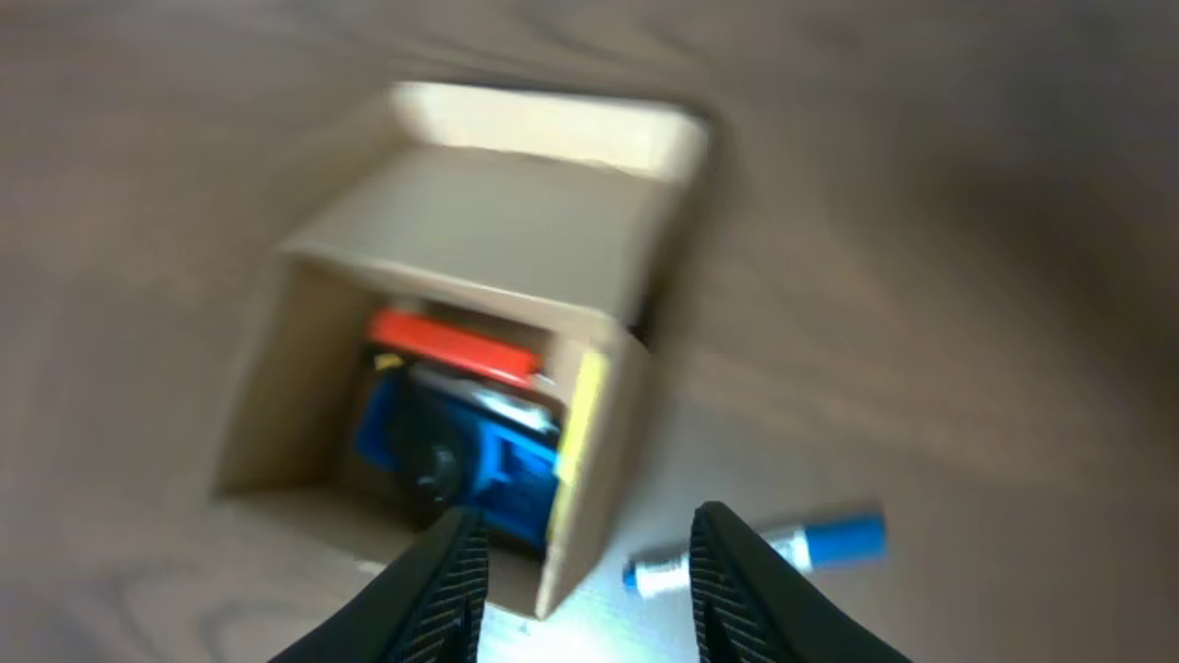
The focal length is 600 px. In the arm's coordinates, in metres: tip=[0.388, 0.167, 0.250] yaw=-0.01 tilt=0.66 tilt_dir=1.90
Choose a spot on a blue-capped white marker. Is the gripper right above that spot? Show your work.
Blue-capped white marker: at (840, 542)
Spot straight below the gripper: (698, 473)
Error right in the image ≈ 0.072 m
Error up in the image ≈ -0.033 m
Image right, in the arm's axes = (cos(yaw), sin(yaw)) = (cos(-0.01), sin(-0.01)) = (1.000, -0.010)
Image up, in the arm's axes = (-sin(yaw), cos(yaw)) = (0.010, 1.000)
Move = error right · image right + error up · image up = 0.072 · (1.000, -0.010) + (-0.033) · (0.010, 1.000) = (0.072, -0.034) m
Target = tip + move = (0.388, 0.167) + (0.072, -0.034) = (0.460, 0.133) m
Length of the move = √(0.072² + (-0.034)²) = 0.080 m
Lined up (within 0.02 m)? 0.080 ≥ 0.02, so no
